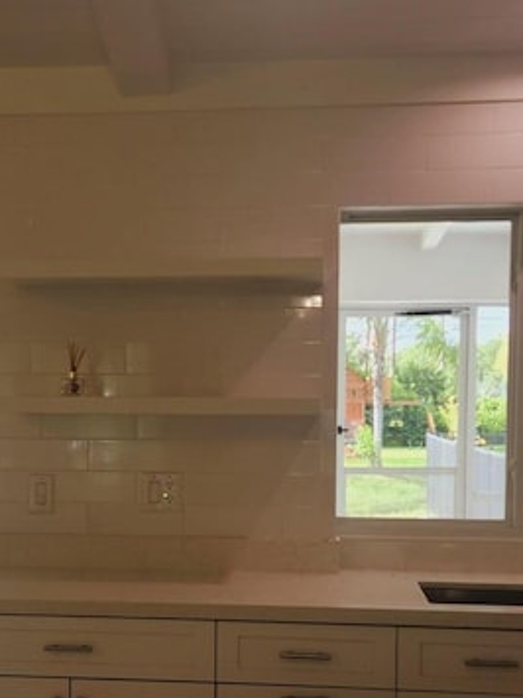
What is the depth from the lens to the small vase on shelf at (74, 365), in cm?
289.5
